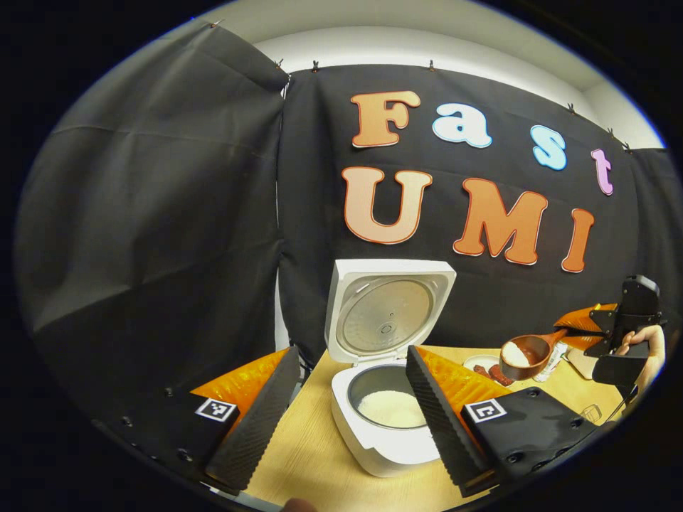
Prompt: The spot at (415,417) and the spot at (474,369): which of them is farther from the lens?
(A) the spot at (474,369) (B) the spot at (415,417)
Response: (A)

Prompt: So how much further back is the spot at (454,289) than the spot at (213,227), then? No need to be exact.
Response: 7 inches

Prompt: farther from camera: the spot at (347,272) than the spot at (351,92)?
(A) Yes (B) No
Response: (B)

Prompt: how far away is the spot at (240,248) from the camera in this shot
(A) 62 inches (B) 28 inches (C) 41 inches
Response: (B)

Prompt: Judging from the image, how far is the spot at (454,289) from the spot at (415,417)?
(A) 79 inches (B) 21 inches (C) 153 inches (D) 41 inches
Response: (B)

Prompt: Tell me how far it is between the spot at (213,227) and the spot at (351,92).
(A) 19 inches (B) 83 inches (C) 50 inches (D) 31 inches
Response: (D)

